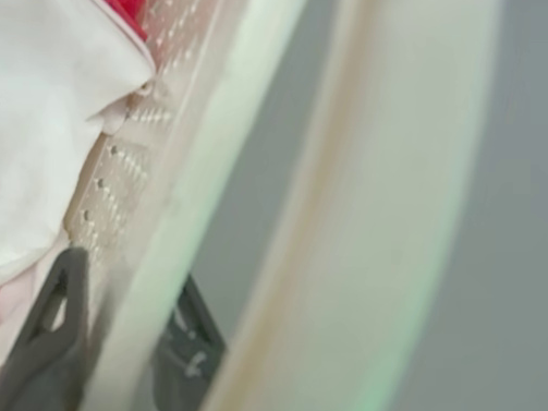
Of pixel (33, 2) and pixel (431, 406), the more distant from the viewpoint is pixel (431, 406).
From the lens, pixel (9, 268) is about 17.8 centimetres away.
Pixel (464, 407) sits 30.1 centimetres from the camera.
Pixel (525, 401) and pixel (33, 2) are 29.7 centimetres apart.
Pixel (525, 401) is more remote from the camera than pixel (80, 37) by 13.5 centimetres.
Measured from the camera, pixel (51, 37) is 17.3 centimetres away.
